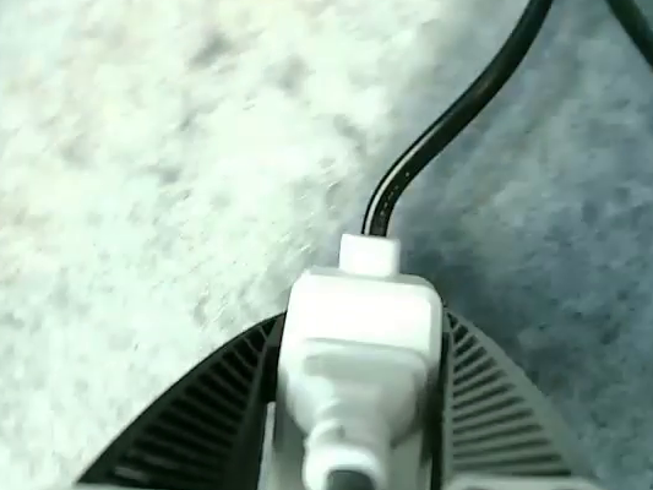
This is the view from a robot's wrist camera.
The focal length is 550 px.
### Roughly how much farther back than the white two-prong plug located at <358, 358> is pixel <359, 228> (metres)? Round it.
Roughly 0.03 meters.

